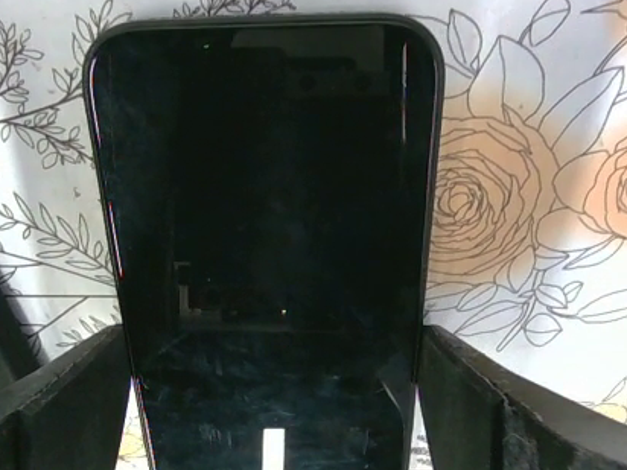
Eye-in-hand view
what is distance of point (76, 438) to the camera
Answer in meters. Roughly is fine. 0.10
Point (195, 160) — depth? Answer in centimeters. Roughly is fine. 12
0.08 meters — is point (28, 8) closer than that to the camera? no
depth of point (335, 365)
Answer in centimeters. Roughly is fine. 14
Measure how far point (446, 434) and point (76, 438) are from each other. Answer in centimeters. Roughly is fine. 7
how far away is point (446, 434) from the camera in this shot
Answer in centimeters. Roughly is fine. 12
